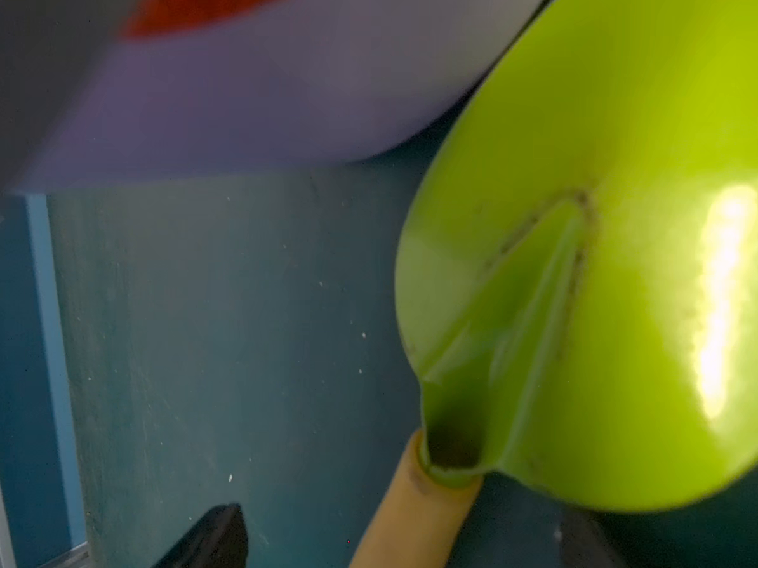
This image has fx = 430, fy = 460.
Report the depth value at the wooden handle. Measure in cm.

The wooden handle sits 10 centimeters from the camera.

